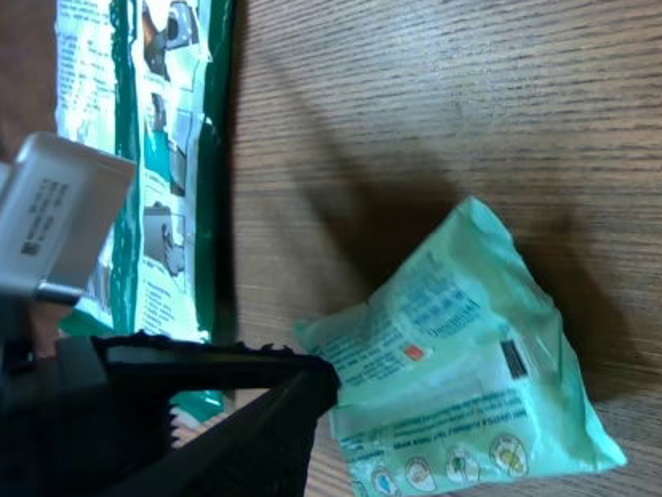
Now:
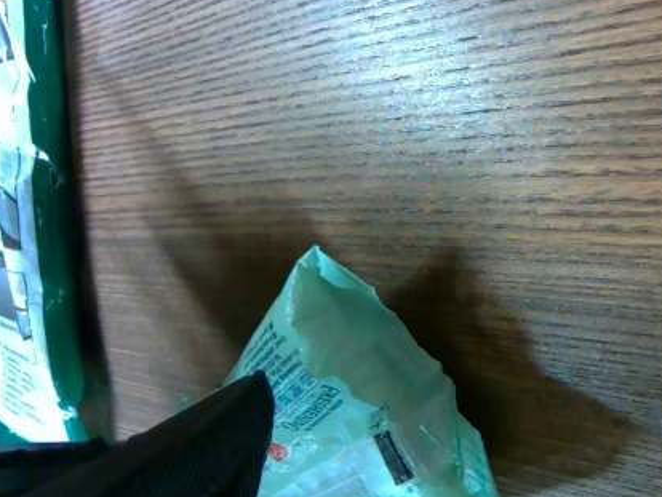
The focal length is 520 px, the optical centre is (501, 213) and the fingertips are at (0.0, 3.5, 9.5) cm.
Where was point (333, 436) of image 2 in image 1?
[463, 342]
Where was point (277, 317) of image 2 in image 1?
[435, 248]
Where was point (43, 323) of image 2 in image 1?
[194, 259]
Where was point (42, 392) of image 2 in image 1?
[179, 320]
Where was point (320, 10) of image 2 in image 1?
[461, 6]
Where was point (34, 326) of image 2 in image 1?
[187, 261]
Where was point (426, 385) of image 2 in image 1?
[542, 311]
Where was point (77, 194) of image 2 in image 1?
[228, 154]
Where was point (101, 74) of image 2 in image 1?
[262, 56]
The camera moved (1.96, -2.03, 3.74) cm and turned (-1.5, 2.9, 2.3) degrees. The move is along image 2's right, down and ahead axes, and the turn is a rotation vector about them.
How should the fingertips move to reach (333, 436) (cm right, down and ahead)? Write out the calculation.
Match in image 1: (463, 342)
Lens distortion: small
With the camera's turn undone = (463, 342) rotated by (1.5, -2.9, -2.3) degrees = (442, 330)
Shift in x = 442 - 333 = 109 px
Pixels from centre = 442 - 501 = -59 px
Depth = (focal length * move right - pixels from centre * move ahead) / shift = (520 * 1.96 - (-59) * 3.74) / 109 = (1019.2 - (-220.66)) / 109 = 1239.86 / 109 = 11.4 cm
Right of the camera = (x - centre x) * depth / focal length = (333 - 501) * 11.4 / 520 = -3.7 cm
Down from the camera = (y - centre y) * depth / focal length = (436 - 213) * 11.4 / 520 = 4.9 cm
From the fingertips = (right, down, depth) - fingertips = (-3.7, 4.9, 11.4) - (0.0, 3.5, 9.5) = (-3.7, 1.4, 1.9) cm
If I closed now, would that point be between the fingertips? no
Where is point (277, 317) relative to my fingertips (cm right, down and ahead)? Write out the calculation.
Match in image 1: (435, 248)
Lens distortion: small
With the camera's turn undone = (435, 248) rotated by (1.5, -2.9, -2.3) degrees = (409, 238)
Shift in x = 409 - 277 = 132 px
Pixels from centre = 409 - 501 = -92 px
Depth = (focal length * move right - pixels from centre * move ahead) / shift = (520 * 1.96 - (-92) * 3.74) / 132 = (1019.2 - (-344.08)) / 132 = 1363.28 / 132 = 10.3 cm
Right of the camera = (x - centre x) * depth / focal length = (277 - 501) * 10.3 / 520 = -4.4 cm
Down from the camera = (y - centre y) * depth / focal length = (317 - 213) * 10.3 / 520 = 2.1 cm
From the fingertips = (right, down, depth) - fingertips = (-4.4, 2.1, 10.3) - (0.0, 3.5, 9.5) = (-4.4, -1.4, 0.8) cm
If I closed now, would that point be between the fingertips? maybe
